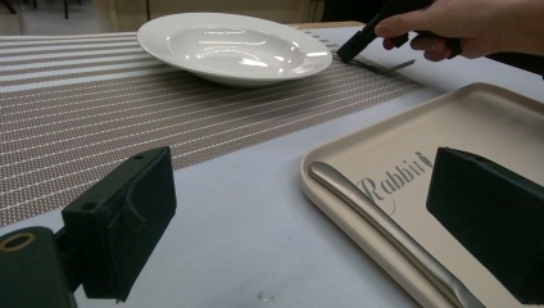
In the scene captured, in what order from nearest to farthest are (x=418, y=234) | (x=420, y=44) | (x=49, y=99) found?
(x=418, y=234)
(x=49, y=99)
(x=420, y=44)

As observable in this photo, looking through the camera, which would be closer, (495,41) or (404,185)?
(404,185)

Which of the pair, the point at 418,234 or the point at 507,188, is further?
the point at 418,234

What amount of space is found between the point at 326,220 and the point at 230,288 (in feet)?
0.236

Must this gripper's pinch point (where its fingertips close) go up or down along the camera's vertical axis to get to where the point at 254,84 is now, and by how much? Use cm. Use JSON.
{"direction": "up", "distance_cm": 7.6}

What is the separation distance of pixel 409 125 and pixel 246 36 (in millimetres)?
238

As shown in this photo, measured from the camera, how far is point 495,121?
320 mm

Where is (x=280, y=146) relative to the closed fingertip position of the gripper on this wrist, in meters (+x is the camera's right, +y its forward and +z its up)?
(-0.003, 0.114, 0.013)

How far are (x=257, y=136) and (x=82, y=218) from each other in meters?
0.179

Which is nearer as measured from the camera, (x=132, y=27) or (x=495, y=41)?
(x=495, y=41)

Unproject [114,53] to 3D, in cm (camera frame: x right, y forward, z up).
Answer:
(-18.4, 32.3, 11.8)

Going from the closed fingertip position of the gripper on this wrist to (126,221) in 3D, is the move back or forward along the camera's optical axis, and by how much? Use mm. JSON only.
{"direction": "back", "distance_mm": 47}

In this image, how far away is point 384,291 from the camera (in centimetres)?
14.3

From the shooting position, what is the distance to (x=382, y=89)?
35.5 centimetres

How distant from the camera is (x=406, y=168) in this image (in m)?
0.223

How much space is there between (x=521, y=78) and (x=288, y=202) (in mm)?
536

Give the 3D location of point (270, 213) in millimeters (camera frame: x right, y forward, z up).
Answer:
(-1, 172, -37)

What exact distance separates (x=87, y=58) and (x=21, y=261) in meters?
0.319

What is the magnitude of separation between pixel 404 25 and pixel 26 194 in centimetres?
38.7

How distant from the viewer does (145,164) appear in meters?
0.079

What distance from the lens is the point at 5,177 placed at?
0.534ft

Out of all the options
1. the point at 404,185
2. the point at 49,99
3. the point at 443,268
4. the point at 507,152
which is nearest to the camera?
the point at 443,268

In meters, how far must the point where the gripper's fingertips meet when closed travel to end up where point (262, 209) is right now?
0.067

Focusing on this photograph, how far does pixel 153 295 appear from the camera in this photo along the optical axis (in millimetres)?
125

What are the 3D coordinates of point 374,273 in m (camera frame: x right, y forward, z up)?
(0.055, 0.150, -0.065)

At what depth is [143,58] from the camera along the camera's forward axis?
322mm

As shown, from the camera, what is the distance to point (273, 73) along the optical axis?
1.057 feet
